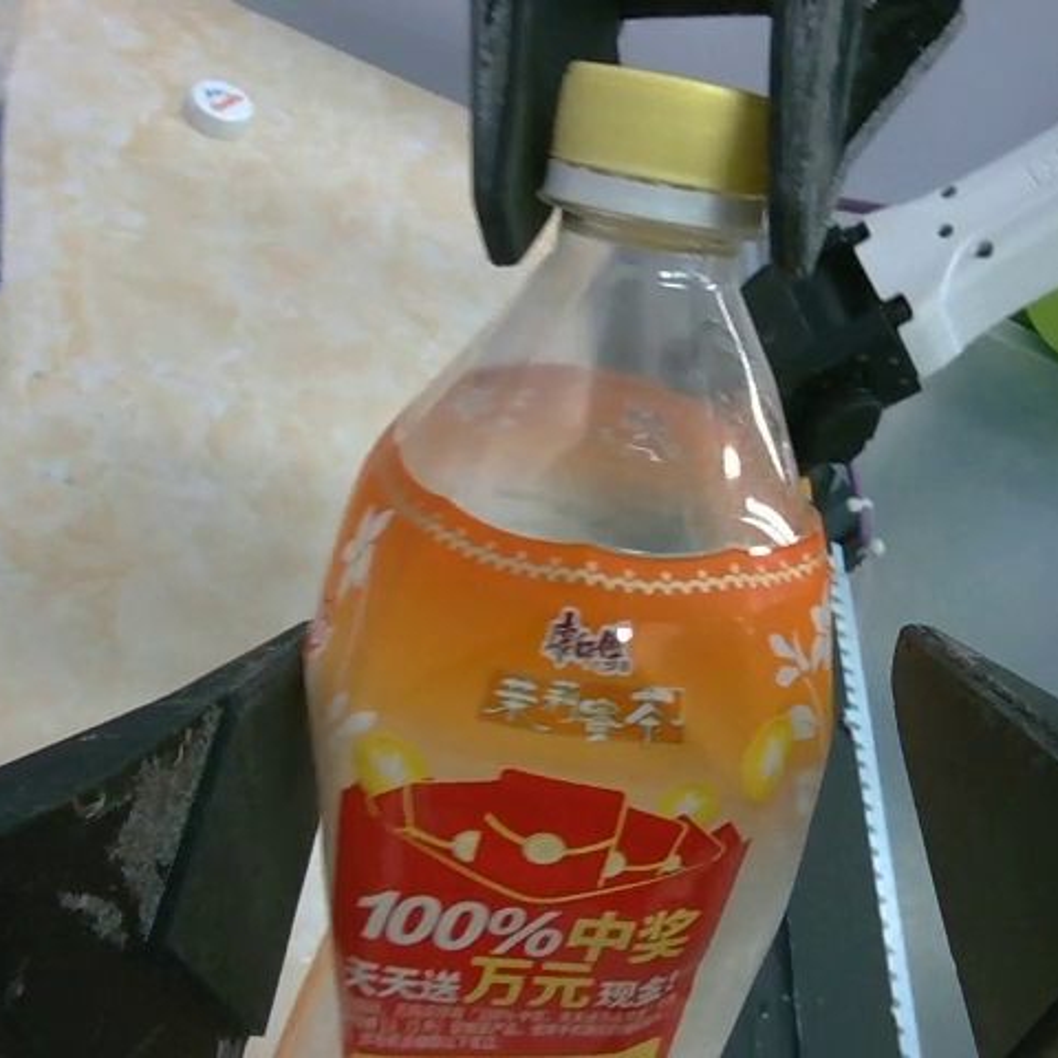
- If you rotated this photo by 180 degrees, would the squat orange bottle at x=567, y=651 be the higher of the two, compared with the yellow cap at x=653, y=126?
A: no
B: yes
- B
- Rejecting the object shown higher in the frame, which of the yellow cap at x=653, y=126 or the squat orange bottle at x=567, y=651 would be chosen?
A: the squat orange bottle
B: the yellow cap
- A
